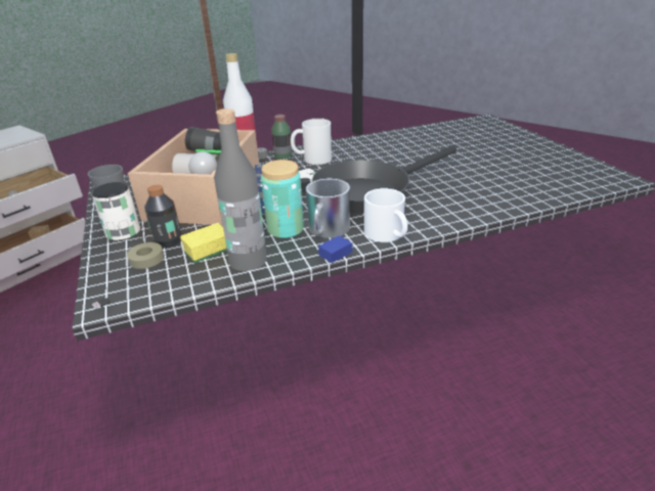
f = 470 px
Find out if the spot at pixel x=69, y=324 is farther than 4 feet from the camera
Yes
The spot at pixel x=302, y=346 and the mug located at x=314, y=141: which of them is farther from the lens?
The spot at pixel x=302, y=346
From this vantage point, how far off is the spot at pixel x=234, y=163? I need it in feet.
2.6 feet
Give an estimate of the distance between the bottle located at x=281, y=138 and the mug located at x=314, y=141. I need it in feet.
0.4 feet
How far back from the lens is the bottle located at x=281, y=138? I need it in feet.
4.4 feet
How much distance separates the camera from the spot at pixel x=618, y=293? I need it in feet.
6.5 feet
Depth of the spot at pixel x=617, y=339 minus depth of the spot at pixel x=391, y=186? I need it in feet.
1.8 feet
